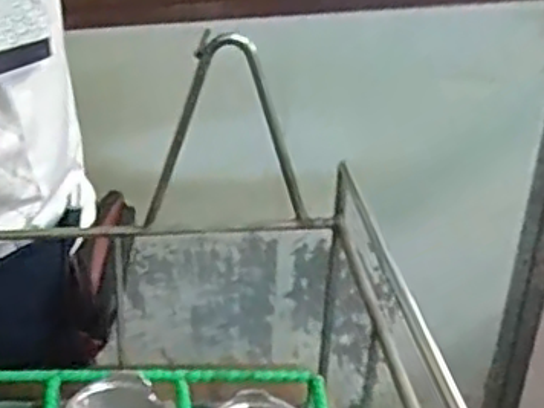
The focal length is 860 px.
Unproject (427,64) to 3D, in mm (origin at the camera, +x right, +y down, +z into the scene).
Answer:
(202, -186, 1287)

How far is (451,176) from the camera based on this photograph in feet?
4.661

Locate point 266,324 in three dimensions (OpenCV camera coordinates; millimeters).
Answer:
(-11, 207, 1503)

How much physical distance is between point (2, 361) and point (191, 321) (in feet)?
2.045

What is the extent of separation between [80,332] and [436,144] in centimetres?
68.9

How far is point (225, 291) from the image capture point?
1.446 m

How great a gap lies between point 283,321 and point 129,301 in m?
0.266

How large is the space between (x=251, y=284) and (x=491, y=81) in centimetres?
46.5

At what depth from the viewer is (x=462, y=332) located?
1597mm

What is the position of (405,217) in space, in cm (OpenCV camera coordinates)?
(20.3, 2.6, 145.7)

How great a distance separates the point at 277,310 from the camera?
1492mm

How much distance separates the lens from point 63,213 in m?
0.891

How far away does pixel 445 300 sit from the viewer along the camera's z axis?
1.559 metres

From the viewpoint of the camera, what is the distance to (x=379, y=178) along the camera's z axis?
140.3 cm

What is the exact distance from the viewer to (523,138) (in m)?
1.387

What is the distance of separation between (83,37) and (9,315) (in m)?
0.489

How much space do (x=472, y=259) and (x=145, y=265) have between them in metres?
0.531

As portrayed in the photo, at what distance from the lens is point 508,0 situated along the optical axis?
125.7cm
